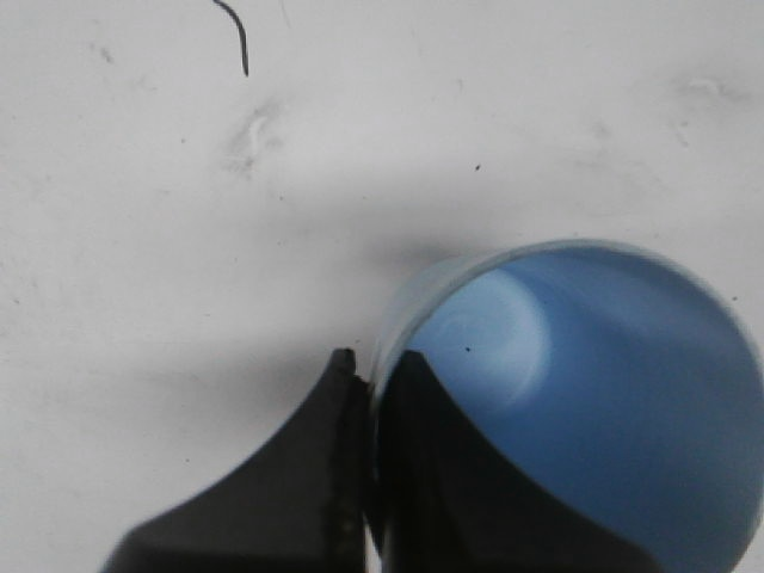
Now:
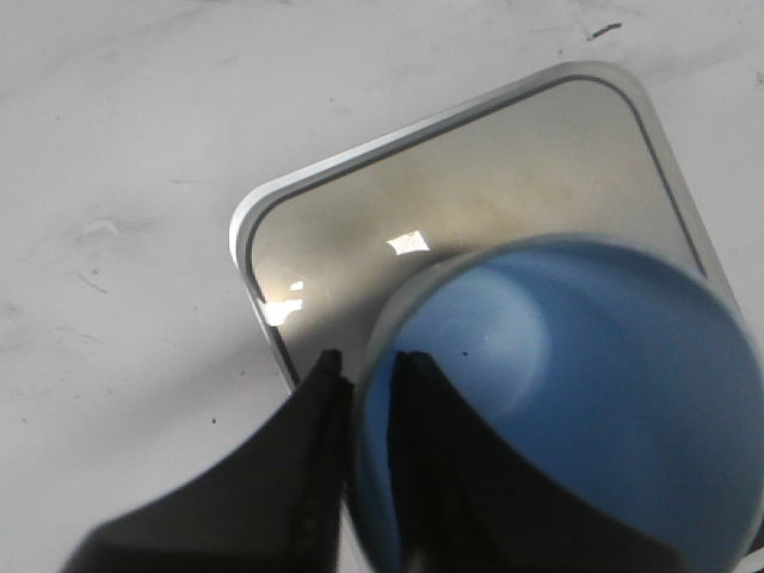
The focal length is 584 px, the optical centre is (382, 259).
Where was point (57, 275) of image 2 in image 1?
[651, 119]
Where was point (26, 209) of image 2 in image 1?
[645, 51]
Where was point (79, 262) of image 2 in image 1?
[673, 114]
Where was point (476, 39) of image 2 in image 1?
out of view
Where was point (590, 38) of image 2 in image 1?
out of view
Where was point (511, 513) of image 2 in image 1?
on the gripper
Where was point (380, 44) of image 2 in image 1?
out of view
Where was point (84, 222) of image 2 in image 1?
[689, 80]
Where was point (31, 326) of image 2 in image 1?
[613, 156]
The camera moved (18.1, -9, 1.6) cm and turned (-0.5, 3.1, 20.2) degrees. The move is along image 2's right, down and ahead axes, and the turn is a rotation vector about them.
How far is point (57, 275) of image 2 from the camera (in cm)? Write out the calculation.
In image 1: (651, 119)
Lens distortion: small
Without the rotation = (651, 119) rotated by (0.5, -3.1, -20.2) degrees = (551, 39)
Disparity in x = 551 − 57 = 494 px
Pixels from centre = 551 − 382 = 169 px
Depth = (focal length × move right − pixels from centre × move ahead) / disparity = (584 × 18.1 − 169 × 1.6) / 494 = (10570.4 − 270.4) / 494 = 10300 / 494 = 20.9 cm
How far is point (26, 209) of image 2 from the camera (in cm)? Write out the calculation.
In image 1: (645, 51)
Lens distortion: small
Without the rotation = (645, 51) rotated by (0.5, -3.1, -20.2) degrees = (523, -22)
Disparity in x = 523 − 26 = 497 px
Pixels from centre = 523 − 382 = 141 px
Depth = (focal length × move right − pixels from centre × move ahead) / disparity = (584 × 18.1 − 141 × 1.6) / 497 = (10570.4 − 225.6) / 497 = 10344.8 / 497 = 20.8 cm
